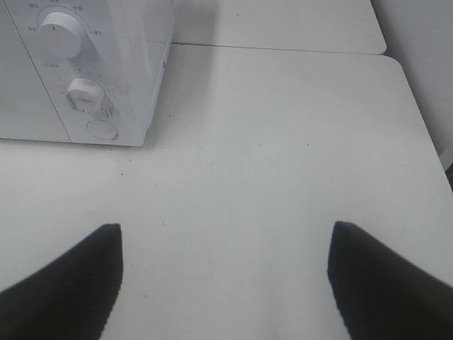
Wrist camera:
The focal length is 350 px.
Would a gripper starting at the left edge of the image have less or more risk of hitting the round button at pixel (61, 35) than one at the right edge? Answer: More
After turning the picture upside down, would the white timer knob at pixel (85, 95) end up nearer the bottom edge than the round button at pixel (61, 35)? Answer: No
